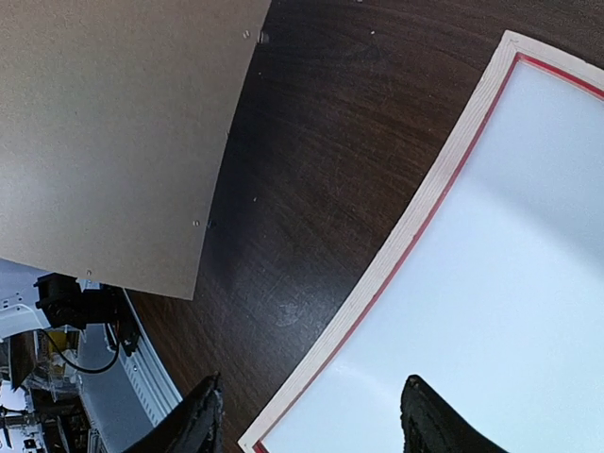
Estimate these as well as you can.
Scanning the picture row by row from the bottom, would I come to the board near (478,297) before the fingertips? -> no
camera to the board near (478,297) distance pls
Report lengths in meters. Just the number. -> 0.18
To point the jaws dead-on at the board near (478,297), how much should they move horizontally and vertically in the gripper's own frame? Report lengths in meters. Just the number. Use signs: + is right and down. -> [0.11, 0.03]
